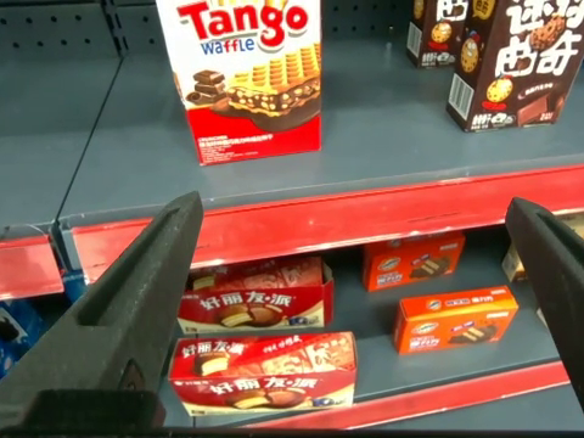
Q1. Pick the farther one: the waffle box at (252, 73) or point (364, 292).
A. the waffle box at (252, 73)
B. point (364, 292)
A1. B

Q2. Is it point (574, 254) or point (447, 24) that's closer to the camera?
A. point (447, 24)
B. point (574, 254)
A2. B

Q3. Compute the depth of point (271, 197) in camera coordinates.
A. 11.9 cm
B. 18.6 cm
C. 7.6 cm
D. 29.1 cm
A3. D

Q4. quick q: point (516, 276) under 40 cm from the cam?
A. Yes
B. No
A4. B

Q5. what's the real distance the waffle box at (252, 73) to point (364, 292)
A. 196.9 cm
B. 123.0 cm
C. 76.8 cm
D. 48.0 cm
A5. D

Q6. distance point (528, 127) and point (447, 24)
A. 7.8 cm
B. 4.0 cm
C. 15.4 cm
D. 2.0 cm
A6. C

